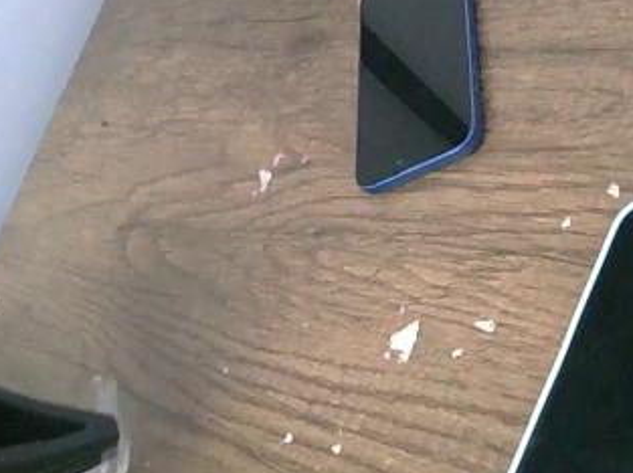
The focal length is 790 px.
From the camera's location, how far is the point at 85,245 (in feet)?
1.986

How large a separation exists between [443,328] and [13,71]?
23.65 inches

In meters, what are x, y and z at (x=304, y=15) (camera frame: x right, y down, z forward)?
(-0.007, -0.141, 0.517)

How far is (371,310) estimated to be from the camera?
1.223ft

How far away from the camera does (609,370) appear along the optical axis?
262mm

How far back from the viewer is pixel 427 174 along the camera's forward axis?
381mm

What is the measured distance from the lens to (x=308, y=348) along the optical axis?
39.2 cm

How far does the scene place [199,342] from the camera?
0.458m

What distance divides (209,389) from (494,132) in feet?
0.676

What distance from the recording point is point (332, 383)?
371 mm

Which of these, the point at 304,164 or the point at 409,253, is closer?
the point at 409,253

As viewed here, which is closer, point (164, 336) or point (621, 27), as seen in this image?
point (621, 27)

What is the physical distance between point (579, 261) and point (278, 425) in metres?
0.170

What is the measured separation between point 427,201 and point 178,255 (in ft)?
0.644

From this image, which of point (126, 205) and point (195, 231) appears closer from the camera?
point (195, 231)

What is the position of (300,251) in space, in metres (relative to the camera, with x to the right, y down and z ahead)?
(-0.008, 0.009, 0.427)

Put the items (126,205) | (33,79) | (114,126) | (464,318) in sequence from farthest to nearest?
1. (33,79)
2. (114,126)
3. (126,205)
4. (464,318)

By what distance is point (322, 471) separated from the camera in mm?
354

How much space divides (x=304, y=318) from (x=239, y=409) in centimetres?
5.9

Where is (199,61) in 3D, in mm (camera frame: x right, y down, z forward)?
(-83, -126, 593)

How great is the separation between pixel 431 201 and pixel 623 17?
0.117 meters

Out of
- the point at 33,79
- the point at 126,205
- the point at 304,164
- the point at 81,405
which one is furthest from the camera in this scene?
the point at 33,79

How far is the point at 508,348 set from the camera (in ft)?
1.016
